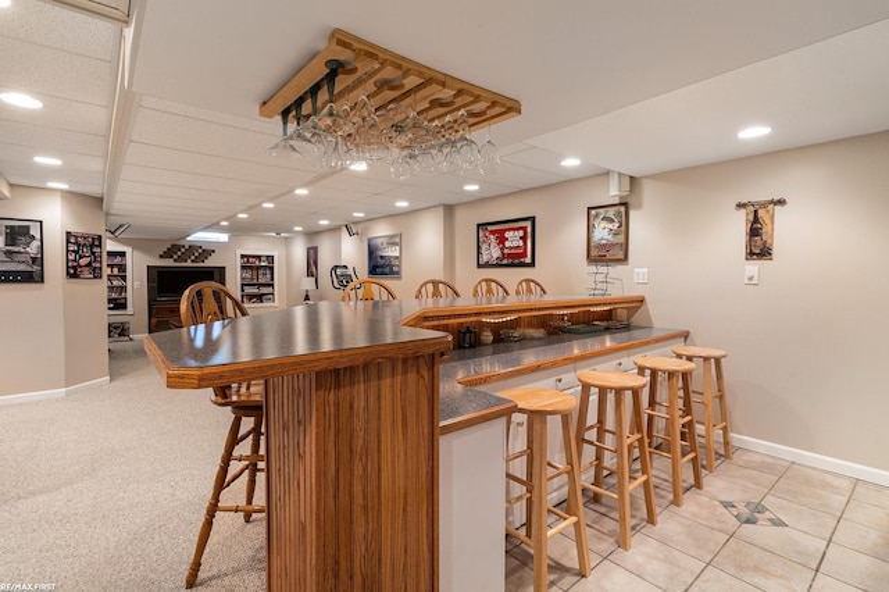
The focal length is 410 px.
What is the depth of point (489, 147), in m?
2.14
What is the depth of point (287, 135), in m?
1.84
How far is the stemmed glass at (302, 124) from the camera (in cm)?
177.2
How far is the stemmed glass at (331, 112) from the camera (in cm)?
158.0
